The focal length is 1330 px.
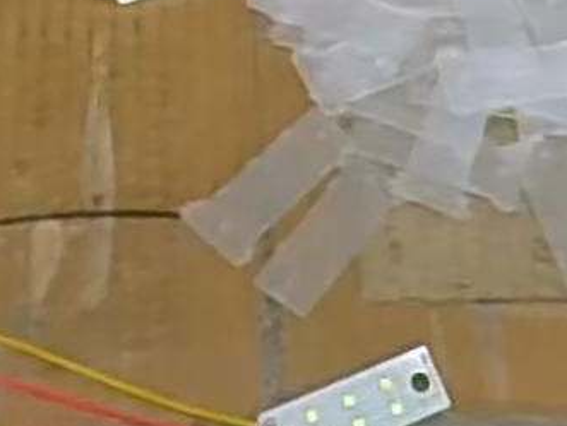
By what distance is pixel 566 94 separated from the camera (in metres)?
0.36

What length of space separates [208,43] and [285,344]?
90 millimetres

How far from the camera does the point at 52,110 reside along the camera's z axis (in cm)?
35.8

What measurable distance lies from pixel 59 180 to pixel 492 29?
12.5 centimetres

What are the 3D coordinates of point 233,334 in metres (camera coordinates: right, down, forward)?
(-0.012, 0.030, 0.334)

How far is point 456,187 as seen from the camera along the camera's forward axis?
354mm

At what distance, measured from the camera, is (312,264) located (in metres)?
0.34

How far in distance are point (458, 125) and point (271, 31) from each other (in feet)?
0.19

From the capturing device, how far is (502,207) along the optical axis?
13.93 inches

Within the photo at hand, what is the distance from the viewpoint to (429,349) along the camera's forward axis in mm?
337

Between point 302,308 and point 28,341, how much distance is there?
6.9cm

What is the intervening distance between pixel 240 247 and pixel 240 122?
0.04 meters

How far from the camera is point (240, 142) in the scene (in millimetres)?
356

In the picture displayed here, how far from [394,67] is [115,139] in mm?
78

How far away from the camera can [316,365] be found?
1.095ft

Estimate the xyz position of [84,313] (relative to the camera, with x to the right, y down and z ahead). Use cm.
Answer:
(-5.0, 2.5, 33.6)

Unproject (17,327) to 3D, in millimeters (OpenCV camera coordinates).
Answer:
(-66, 28, 332)

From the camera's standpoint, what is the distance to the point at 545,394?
1.099ft
